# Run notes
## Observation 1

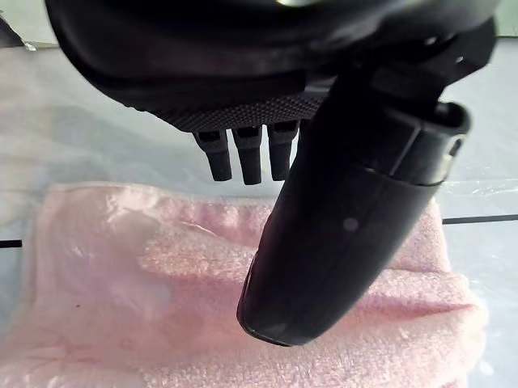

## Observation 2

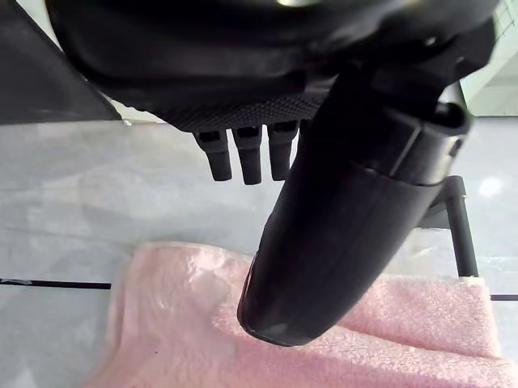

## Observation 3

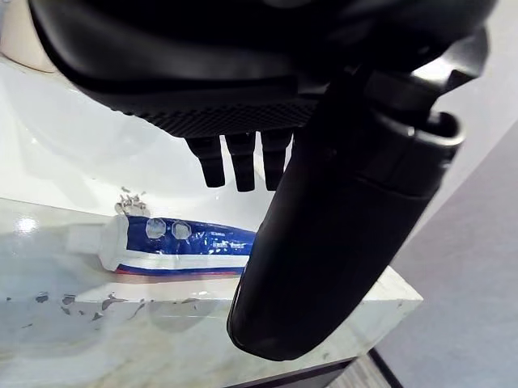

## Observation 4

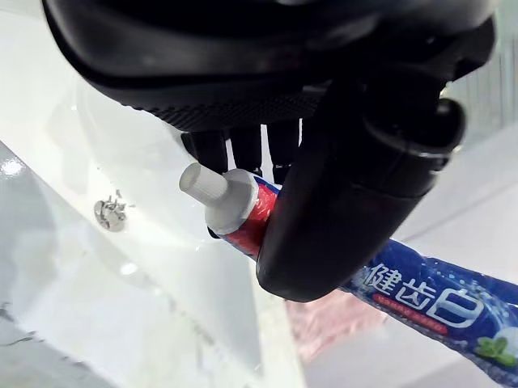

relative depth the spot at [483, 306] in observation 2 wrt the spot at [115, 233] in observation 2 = -120 mm
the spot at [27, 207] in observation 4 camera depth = 146 mm
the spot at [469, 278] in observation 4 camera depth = 92 mm
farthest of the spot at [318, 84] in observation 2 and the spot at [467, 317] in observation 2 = The spot at [467, 317] in observation 2
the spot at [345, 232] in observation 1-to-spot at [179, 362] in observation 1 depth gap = 89 mm
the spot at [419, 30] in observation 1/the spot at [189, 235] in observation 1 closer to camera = The spot at [419, 30] in observation 1
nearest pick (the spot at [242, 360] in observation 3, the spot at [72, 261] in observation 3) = The spot at [72, 261] in observation 3
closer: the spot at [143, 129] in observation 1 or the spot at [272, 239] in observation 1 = The spot at [272, 239] in observation 1
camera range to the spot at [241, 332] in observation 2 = 220 mm
